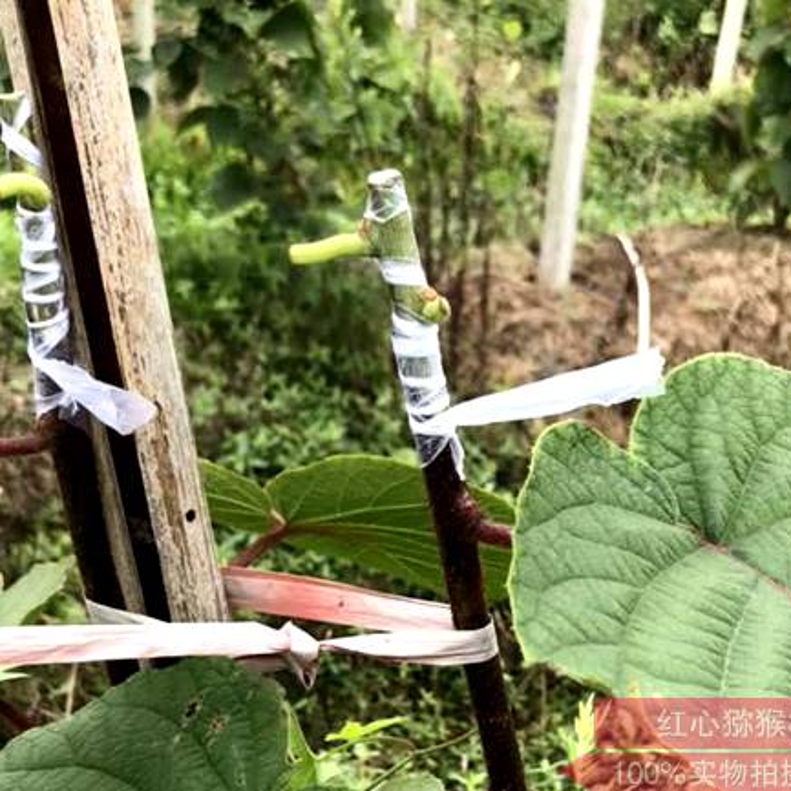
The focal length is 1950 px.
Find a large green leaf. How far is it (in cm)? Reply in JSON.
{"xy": [355, 517], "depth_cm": 79.0}
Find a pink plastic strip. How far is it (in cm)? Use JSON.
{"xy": [329, 601], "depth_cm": 72.1}
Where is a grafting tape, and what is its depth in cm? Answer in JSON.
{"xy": [238, 640], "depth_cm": 67.7}
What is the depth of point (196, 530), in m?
0.702
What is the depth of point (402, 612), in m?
0.709
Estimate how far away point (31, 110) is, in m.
0.659
